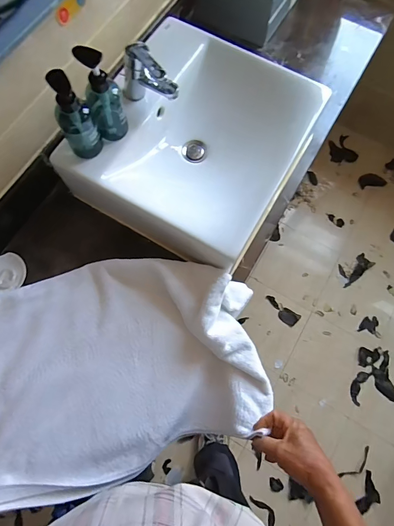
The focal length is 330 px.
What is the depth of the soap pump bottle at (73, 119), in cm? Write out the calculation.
Opposite edges: (53, 69), (92, 157)
True size: about 19.3 cm
Apparent size = sqrt((92 - 53)^2 + (157 - 69)^2) = 96 px
Depth = focal length * true size / apparent size = 330 * 19.3 / 96 = 66.3 cm
